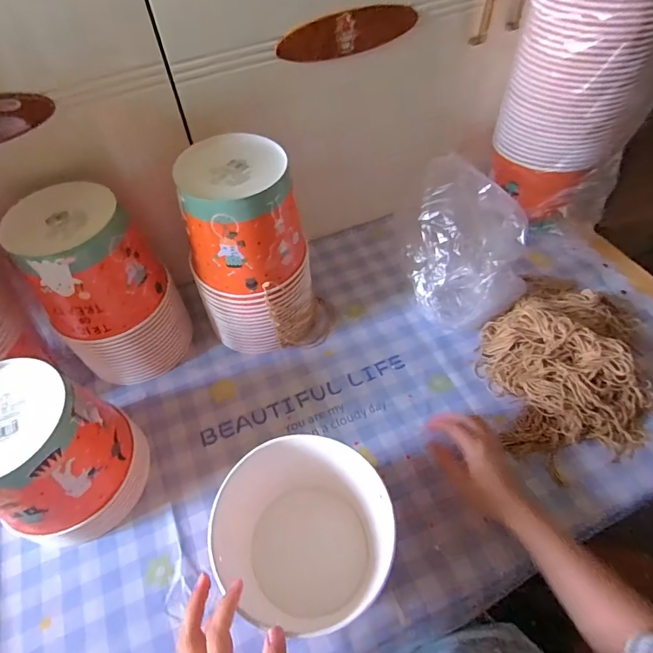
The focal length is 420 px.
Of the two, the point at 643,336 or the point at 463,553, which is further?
the point at 643,336

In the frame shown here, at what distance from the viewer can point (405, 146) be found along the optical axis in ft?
2.775

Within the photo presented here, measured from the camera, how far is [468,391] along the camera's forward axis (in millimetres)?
601

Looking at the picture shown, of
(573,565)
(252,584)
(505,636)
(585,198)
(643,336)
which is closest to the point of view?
(573,565)

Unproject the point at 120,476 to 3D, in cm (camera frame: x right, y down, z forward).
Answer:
(-23.8, 17.4, 47.8)

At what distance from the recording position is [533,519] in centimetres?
43.7

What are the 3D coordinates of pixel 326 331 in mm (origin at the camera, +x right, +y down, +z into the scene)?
(-2, 9, 673)

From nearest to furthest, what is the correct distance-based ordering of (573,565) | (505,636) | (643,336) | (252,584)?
(573,565) → (252,584) → (505,636) → (643,336)

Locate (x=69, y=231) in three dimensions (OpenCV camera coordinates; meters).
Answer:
(-0.298, -0.109, 0.478)

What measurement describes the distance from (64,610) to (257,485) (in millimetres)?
243

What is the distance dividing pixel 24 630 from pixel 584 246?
96.4 cm

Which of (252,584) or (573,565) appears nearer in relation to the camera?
(573,565)

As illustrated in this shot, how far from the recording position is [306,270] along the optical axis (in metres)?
0.608

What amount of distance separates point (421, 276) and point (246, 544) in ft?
1.311

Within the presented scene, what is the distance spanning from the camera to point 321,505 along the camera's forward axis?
0.490 m

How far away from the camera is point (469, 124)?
779 millimetres

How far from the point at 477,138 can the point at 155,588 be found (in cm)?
84.6

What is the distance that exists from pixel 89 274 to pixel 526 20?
2.140 feet

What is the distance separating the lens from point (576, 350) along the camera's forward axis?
57.2 centimetres

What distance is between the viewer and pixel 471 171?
604 millimetres

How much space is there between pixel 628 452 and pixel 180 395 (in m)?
0.598

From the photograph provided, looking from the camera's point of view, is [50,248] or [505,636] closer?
[50,248]

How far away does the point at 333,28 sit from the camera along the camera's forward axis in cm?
53.3
